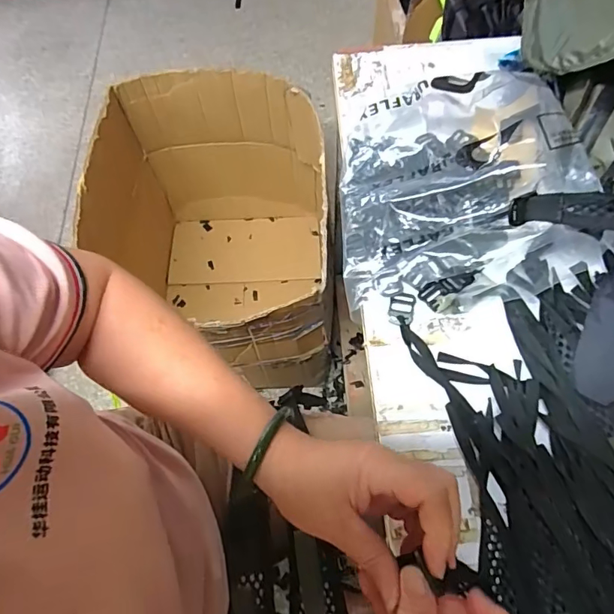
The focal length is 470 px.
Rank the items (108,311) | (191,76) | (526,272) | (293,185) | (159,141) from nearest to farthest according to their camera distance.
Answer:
1. (108,311)
2. (526,272)
3. (191,76)
4. (159,141)
5. (293,185)

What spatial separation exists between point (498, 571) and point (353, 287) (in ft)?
0.95

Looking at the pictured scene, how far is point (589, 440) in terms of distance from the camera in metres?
0.41

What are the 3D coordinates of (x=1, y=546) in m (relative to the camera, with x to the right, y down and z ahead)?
(-0.133, 0.104, 0.206)

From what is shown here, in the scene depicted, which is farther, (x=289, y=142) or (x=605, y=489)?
(x=289, y=142)

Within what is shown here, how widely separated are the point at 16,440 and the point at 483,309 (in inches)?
17.14

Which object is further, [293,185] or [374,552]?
[293,185]

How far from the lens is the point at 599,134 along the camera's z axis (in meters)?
0.47

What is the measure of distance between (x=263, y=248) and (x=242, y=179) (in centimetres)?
20.4

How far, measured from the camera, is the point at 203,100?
1.05 meters

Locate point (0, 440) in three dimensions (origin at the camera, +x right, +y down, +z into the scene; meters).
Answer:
(-0.137, 0.060, 0.212)

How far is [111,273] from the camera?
0.36 m

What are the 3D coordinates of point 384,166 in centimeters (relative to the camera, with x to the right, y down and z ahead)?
(9.0, -16.4, 55.0)

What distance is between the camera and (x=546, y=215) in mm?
424

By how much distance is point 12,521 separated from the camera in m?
0.21

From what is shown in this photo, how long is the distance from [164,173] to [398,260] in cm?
95.2

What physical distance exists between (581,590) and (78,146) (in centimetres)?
173.1

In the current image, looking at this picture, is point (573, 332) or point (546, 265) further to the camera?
point (546, 265)

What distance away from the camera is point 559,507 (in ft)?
1.27

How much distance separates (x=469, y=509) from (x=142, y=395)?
0.30 metres

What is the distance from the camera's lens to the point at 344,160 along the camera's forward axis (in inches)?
23.04

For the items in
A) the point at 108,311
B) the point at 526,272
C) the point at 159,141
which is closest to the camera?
the point at 108,311

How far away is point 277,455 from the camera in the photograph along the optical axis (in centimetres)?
30.9
